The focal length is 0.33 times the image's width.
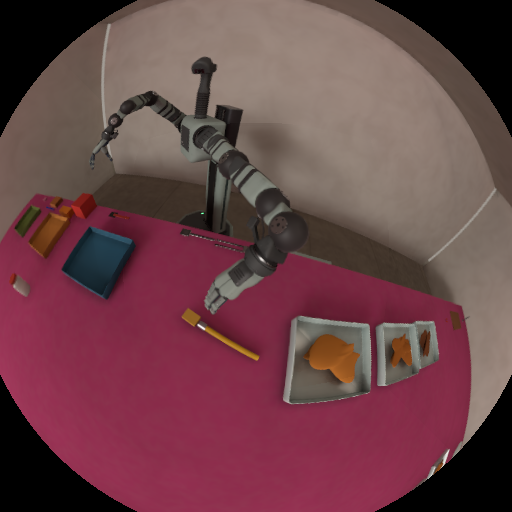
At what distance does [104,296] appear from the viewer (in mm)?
416

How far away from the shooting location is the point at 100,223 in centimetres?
59.4

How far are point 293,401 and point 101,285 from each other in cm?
79.0

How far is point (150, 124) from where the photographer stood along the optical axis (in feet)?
4.481

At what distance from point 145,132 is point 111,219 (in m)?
1.773

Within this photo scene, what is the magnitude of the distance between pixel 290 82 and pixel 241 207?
1.543 metres

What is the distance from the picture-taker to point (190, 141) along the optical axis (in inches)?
24.90

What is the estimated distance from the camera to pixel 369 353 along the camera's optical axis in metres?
0.501

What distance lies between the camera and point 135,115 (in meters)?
1.224

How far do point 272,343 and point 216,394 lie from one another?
0.821 ft

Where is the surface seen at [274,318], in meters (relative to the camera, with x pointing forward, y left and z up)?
(0.567, -0.065, -0.219)

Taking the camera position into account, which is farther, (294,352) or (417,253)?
(417,253)

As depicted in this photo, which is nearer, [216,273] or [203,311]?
[203,311]

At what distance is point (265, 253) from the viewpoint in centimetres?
27.0

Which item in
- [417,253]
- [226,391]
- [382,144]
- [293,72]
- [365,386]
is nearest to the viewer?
[226,391]

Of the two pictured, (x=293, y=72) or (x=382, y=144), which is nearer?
(x=293, y=72)

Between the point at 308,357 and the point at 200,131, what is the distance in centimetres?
98.6

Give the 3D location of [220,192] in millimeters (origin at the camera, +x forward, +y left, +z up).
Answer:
(1017, 227, 405)

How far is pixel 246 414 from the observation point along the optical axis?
1.169ft

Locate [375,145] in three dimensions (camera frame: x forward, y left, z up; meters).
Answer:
(1.267, -1.323, 1.224)

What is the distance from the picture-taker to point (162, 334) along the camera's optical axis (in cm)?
44.3

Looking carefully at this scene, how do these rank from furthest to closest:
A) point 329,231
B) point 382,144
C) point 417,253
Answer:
1. point 417,253
2. point 329,231
3. point 382,144

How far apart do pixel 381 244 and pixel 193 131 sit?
3078 millimetres
